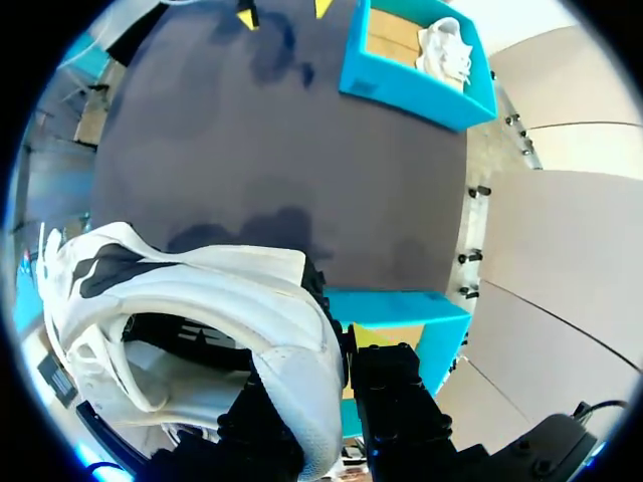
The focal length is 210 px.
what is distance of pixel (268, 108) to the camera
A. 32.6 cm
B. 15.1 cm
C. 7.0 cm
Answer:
A
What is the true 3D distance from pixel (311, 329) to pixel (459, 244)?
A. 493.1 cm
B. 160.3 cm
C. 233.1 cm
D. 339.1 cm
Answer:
B
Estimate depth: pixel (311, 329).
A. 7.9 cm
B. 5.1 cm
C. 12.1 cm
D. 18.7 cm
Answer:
A
